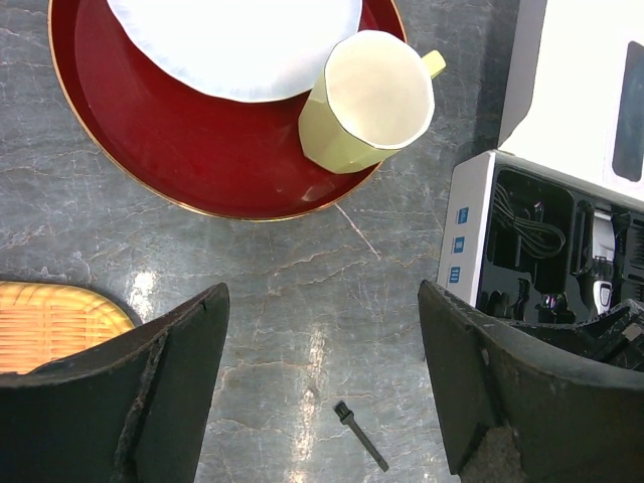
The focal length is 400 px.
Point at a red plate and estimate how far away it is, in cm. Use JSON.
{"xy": [219, 156], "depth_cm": 34.1}
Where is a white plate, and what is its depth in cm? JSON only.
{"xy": [247, 50], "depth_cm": 33.0}
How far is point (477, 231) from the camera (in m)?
0.353
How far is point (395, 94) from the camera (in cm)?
29.5
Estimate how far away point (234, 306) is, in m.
0.340
